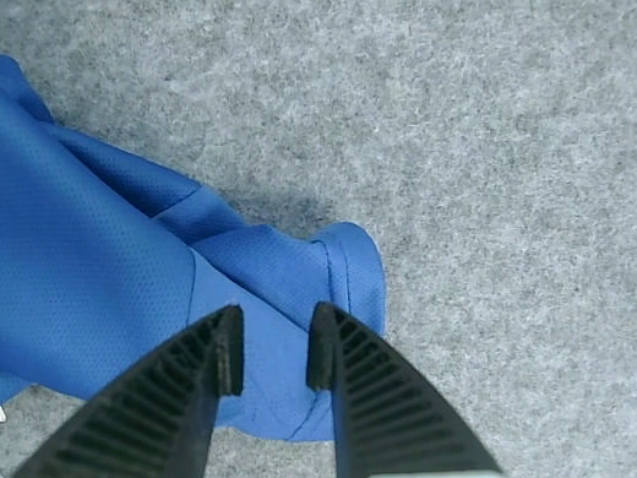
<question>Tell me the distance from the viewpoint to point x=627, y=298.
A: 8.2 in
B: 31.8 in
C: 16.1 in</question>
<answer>A</answer>
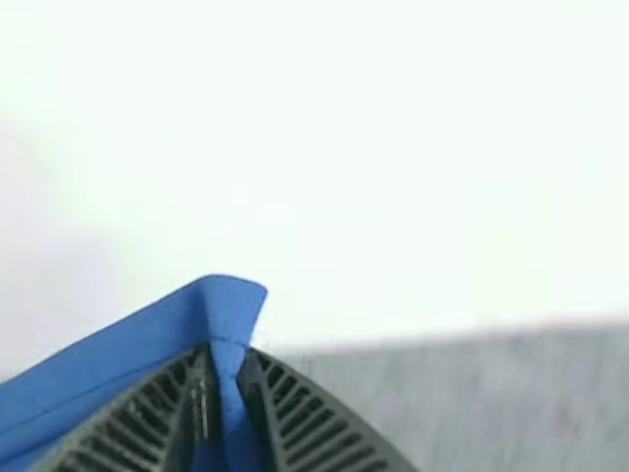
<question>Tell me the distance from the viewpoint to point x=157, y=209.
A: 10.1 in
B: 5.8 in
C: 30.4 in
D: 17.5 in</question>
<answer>A</answer>
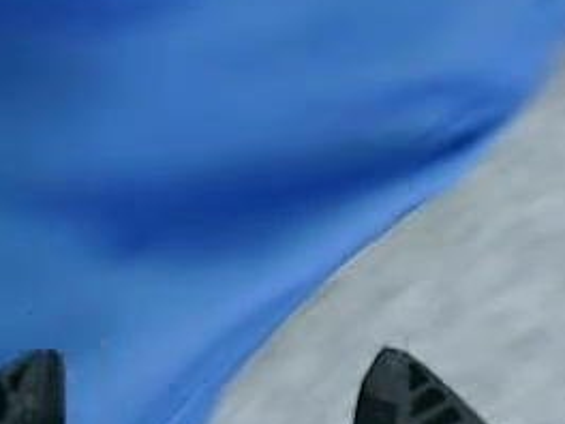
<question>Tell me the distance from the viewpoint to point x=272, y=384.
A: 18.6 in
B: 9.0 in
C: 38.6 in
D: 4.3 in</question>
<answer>B</answer>
